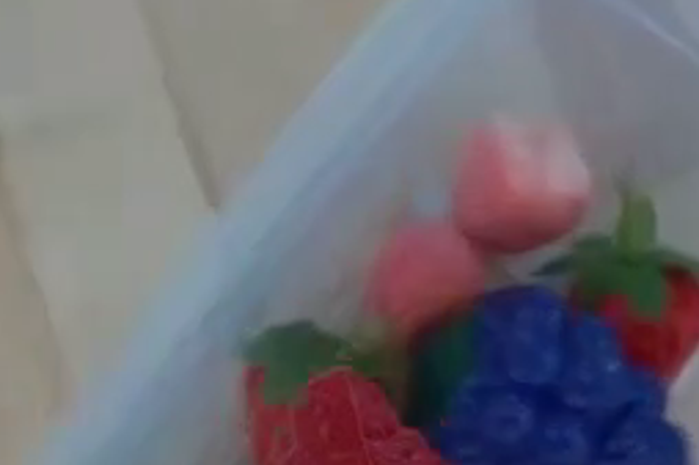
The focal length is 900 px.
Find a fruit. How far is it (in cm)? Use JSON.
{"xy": [524, 188], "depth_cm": 19.5}
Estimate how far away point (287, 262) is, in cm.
21.7
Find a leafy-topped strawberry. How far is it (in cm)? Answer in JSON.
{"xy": [639, 282], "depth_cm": 18.5}
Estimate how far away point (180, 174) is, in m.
0.218
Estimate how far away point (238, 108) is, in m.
0.220
